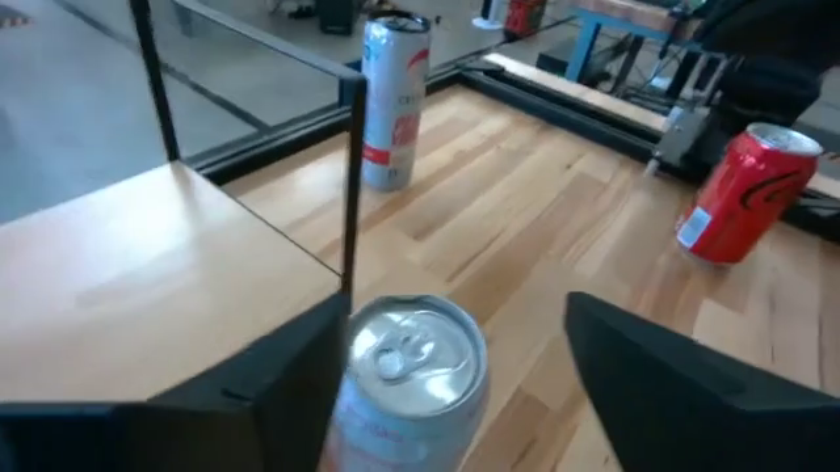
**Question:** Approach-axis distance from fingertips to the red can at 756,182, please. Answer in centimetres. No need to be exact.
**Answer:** Looks like 25 centimetres.

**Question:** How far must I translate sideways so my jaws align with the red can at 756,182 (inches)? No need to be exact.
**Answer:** It comes to 10 inches to the right.

